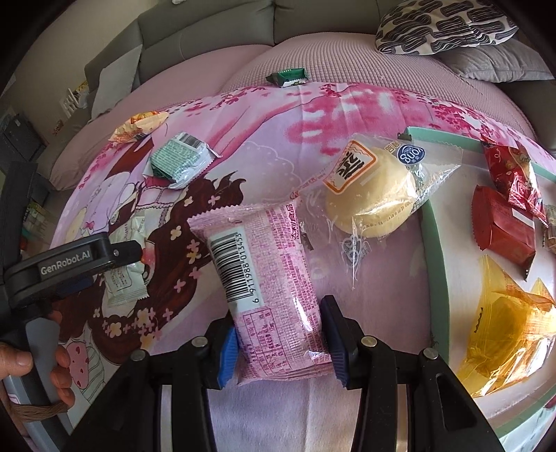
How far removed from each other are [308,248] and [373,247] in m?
0.04

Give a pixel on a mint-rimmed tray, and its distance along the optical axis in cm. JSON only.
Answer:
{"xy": [434, 243], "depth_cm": 9.9}

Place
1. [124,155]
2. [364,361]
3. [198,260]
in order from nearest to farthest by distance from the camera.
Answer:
[364,361]
[198,260]
[124,155]

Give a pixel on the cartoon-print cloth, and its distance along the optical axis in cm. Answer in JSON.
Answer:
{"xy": [243, 115], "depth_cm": 22.4}

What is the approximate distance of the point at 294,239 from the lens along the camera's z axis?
10.3 centimetres

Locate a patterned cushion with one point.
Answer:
(444, 24)

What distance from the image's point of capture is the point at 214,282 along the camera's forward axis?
14.2 centimetres

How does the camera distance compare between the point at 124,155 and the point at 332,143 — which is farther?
the point at 124,155

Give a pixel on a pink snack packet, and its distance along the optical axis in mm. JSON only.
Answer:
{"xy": [267, 271], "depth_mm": 95}

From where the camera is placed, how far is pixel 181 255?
6.18 inches

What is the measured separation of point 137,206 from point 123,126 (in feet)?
0.61

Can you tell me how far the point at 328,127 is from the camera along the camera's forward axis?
0.19 meters

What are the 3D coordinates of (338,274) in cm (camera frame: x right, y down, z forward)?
(3.4, 1.8, 12.6)

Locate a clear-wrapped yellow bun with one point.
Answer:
(375,194)

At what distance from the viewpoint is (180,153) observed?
0.18 meters

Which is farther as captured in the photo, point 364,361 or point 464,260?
point 464,260

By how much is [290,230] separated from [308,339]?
0.173ft

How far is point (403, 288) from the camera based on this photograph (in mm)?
114

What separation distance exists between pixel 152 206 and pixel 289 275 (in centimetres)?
17.3

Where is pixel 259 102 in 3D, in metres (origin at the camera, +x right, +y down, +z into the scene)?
(-0.030, -0.184, 0.231)

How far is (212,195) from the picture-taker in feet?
0.57

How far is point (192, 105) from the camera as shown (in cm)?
28.4
